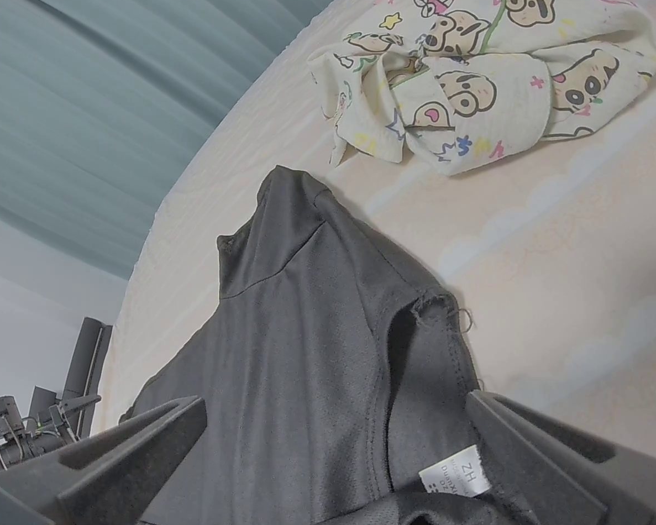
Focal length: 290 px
Between the point at (197,228) and the point at (138,253), which is at greater depth?
[A] the point at (138,253)
[B] the point at (197,228)
[A] the point at (138,253)
Has the point at (577,234) got more than 8 centimetres of space between it and the camera?
[A] No
[B] Yes
[B] Yes
what's the real distance the point at (104,158) to the point at (440,311)
[A] 95 centimetres
[B] 202 centimetres
[B] 202 centimetres
Can you tell how far the point at (99,337) is from the camera?
[A] 273 centimetres
[B] 122 centimetres
[C] 183 centimetres
[D] 82 centimetres
[C] 183 centimetres
Find the distance between the point at (421,489) and the camera.
[A] 11 centimetres
[B] 5 centimetres
[A] 11 centimetres
